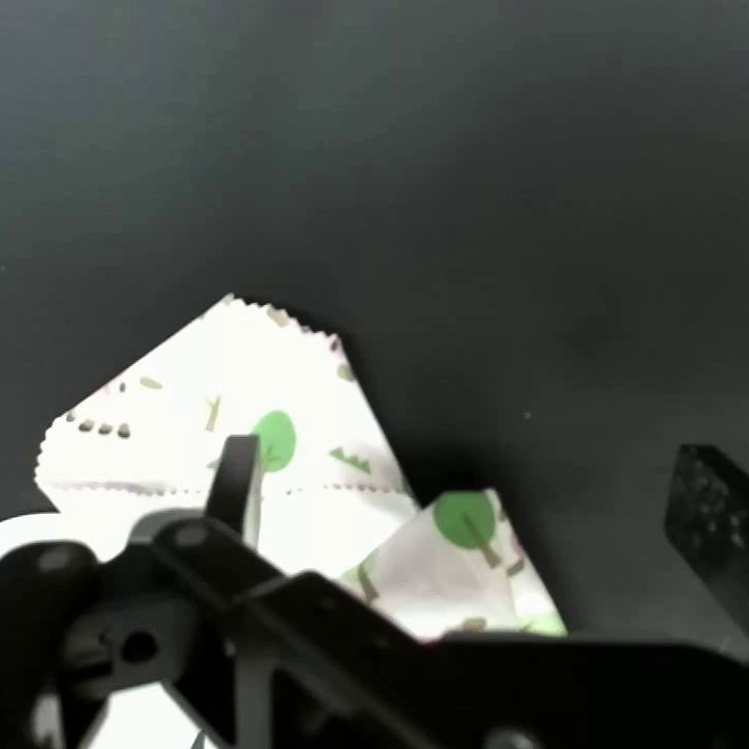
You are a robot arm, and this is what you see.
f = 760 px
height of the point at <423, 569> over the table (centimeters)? 3.0 cm
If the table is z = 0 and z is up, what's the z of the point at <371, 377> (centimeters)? 0.0 cm
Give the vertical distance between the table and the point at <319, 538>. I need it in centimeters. 2.0 cm
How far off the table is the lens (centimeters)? 16.3 cm
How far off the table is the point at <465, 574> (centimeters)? 3.0 cm
